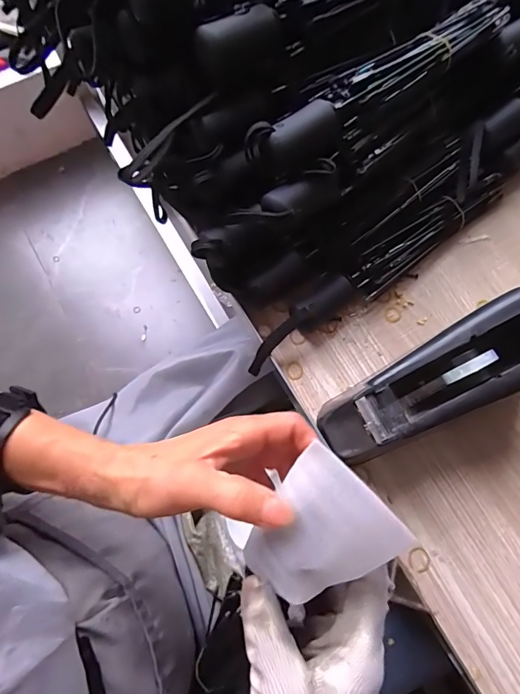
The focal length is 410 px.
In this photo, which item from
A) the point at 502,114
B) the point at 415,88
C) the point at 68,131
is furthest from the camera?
the point at 68,131

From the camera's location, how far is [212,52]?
30.6 centimetres

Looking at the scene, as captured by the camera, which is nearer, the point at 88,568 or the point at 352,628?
the point at 352,628

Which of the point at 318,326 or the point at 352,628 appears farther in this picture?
the point at 318,326

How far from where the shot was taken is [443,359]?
1.022ft

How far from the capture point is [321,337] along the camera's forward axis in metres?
0.403

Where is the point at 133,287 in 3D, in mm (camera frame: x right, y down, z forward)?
(-342, -162, 1151)

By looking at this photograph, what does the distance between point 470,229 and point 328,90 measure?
0.690 feet

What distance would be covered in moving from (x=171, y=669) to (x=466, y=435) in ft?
0.993

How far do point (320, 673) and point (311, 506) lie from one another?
8.8 centimetres

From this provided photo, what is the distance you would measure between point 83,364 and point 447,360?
987 mm

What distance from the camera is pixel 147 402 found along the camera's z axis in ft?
1.507

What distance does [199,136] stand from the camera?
32.4 cm

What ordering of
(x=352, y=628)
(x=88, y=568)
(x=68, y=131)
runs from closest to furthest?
(x=352, y=628) → (x=88, y=568) → (x=68, y=131)

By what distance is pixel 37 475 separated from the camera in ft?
0.860

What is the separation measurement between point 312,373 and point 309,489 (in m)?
0.188

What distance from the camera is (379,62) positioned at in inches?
12.97

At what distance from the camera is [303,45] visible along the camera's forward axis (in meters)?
0.322

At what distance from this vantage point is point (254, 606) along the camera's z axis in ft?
0.755

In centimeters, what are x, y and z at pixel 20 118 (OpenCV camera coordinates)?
(-59.9, -57.5, 108.1)

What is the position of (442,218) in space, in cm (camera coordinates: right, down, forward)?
(18.4, -12.9, 40.5)

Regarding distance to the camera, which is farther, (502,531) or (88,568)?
(502,531)

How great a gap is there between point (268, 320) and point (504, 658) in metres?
0.345
